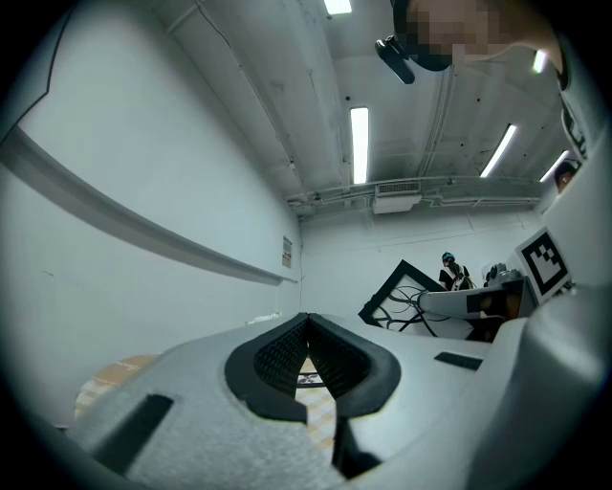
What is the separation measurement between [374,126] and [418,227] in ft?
7.81

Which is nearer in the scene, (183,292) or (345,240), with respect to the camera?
(183,292)

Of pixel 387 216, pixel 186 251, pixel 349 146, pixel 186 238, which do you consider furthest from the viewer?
pixel 387 216

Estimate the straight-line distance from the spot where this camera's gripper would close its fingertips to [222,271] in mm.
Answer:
1575

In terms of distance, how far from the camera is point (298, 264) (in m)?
3.18

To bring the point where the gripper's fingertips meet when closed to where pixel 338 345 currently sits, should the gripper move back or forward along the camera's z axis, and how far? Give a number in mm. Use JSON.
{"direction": "back", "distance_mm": 41}

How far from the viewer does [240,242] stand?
149.6 cm

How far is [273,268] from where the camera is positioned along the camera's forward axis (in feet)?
7.02

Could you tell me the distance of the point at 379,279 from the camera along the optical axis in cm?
274.1

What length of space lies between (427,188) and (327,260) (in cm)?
277.9

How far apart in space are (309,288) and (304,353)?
10.079 feet

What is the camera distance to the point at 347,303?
273.1 centimetres

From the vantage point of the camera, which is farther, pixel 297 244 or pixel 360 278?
pixel 297 244

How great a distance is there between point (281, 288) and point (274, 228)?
1094 mm

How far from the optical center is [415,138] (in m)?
1.78

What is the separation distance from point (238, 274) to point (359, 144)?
216.0 centimetres

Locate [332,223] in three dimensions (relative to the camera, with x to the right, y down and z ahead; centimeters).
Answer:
(62.8, -45.2, 342.6)

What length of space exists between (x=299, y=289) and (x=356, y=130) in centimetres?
298.0

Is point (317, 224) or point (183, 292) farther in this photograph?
point (317, 224)

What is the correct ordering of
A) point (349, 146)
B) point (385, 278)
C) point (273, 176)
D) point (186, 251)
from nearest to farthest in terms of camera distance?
point (186, 251)
point (349, 146)
point (273, 176)
point (385, 278)

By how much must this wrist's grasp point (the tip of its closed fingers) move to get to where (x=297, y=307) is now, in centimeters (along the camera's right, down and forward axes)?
(-18.6, 133.4, 277.1)

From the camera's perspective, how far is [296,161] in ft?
7.59

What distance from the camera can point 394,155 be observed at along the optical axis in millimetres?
2176

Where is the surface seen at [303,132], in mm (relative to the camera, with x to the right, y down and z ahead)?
(-40, -1629, 1838)

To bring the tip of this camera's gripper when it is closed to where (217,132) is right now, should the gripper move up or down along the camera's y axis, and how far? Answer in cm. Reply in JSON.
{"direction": "up", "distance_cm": 122.4}

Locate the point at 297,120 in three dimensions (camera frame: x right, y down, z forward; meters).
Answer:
(-0.117, -1.703, 1.653)

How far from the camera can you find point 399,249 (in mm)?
2827
